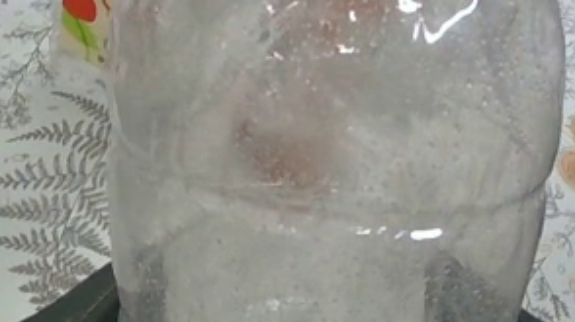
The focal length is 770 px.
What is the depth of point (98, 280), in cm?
12.6
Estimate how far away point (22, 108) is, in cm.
44.7
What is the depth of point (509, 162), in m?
0.08
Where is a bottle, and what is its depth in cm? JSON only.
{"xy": [339, 32], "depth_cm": 7.5}
